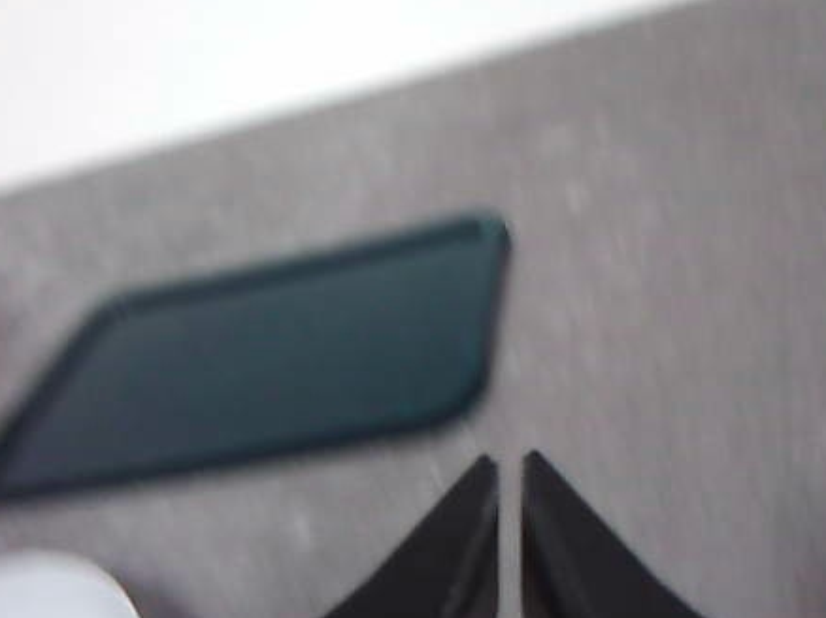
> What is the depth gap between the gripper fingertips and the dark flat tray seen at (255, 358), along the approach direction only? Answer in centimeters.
27.8
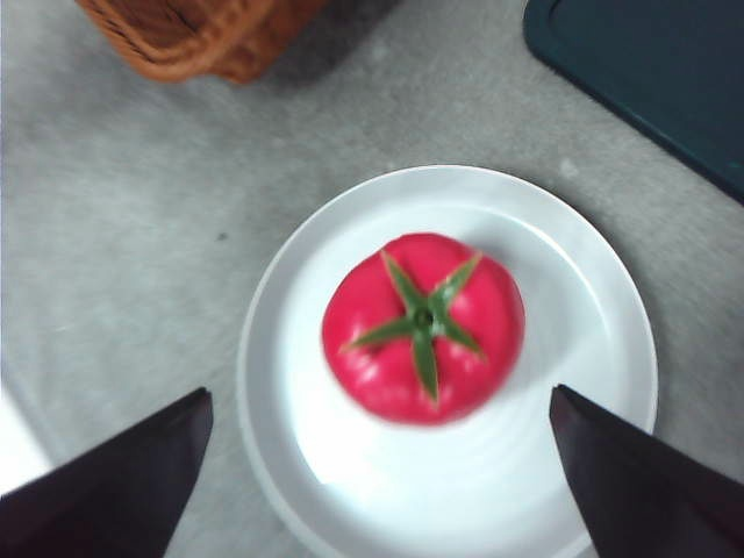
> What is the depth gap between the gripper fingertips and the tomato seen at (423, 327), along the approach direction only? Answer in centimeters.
6.7
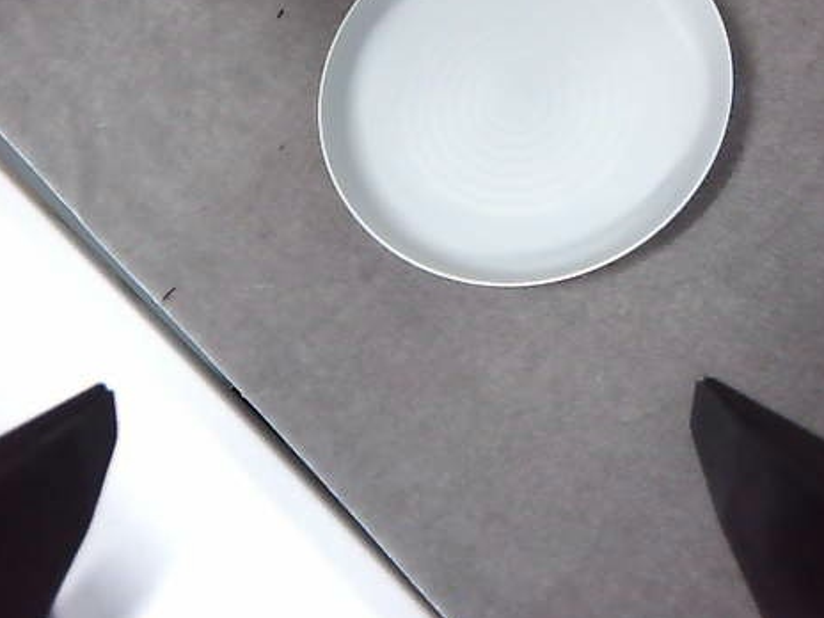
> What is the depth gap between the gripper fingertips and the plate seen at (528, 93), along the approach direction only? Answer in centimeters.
26.5
